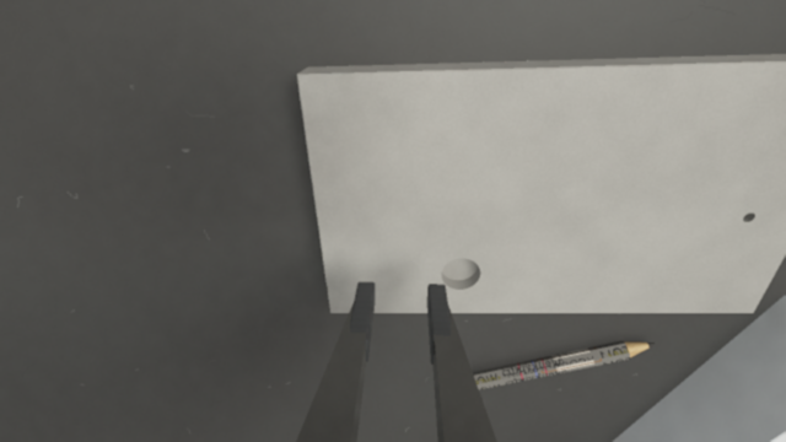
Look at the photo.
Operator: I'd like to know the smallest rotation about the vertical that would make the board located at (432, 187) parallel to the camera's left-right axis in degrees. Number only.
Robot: 2
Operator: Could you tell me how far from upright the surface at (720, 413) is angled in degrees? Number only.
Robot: 0
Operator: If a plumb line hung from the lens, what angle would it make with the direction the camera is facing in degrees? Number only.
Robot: 29
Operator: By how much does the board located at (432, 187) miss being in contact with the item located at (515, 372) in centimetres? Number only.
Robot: 3.3
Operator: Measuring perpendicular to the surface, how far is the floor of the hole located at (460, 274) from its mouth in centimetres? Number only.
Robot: 0.7
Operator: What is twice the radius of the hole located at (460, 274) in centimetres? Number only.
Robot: 1.8
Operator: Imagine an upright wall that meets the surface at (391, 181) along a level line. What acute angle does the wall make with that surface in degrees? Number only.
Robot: 90
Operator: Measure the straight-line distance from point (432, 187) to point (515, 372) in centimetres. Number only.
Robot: 13.2
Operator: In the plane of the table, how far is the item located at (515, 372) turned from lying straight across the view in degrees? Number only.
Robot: 20
